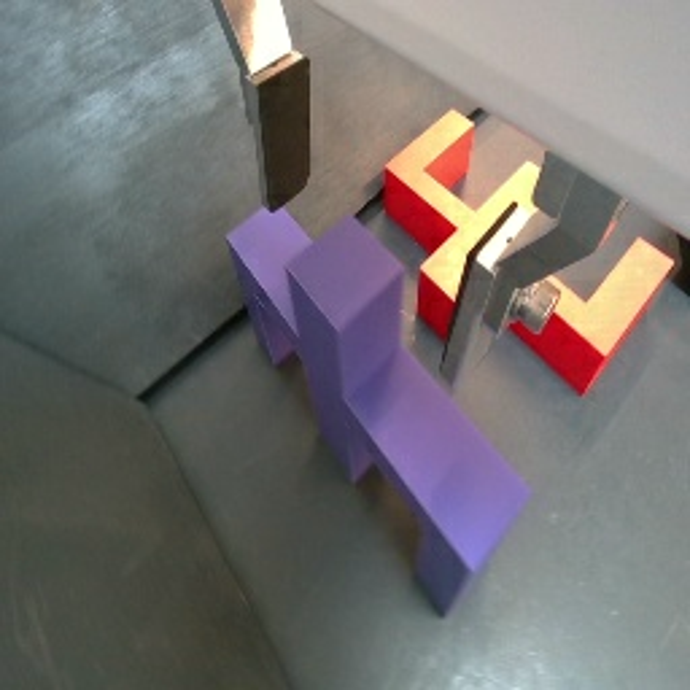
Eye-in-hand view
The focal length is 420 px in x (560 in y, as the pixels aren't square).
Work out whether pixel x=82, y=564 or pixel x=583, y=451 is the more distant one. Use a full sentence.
Of pixel x=82, y=564 and pixel x=583, y=451, the one sitting further away is pixel x=583, y=451.

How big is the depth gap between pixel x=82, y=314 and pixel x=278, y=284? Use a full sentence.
Subtracting the depth of pixel x=278, y=284 from that of pixel x=82, y=314 gives 4.1 centimetres.

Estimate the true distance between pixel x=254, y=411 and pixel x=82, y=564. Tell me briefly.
Straight-line distance, pixel x=254, y=411 to pixel x=82, y=564: 10.3 centimetres.

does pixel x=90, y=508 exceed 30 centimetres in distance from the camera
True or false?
false

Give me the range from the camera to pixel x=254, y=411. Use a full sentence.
Pixel x=254, y=411 sits 24.2 centimetres from the camera.

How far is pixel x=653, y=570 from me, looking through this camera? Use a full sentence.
In camera coordinates, pixel x=653, y=570 has a depth of 18.9 centimetres.

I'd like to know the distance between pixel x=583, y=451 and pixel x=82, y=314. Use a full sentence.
The segment joining pixel x=583, y=451 and pixel x=82, y=314 has a length of 27.4 centimetres.

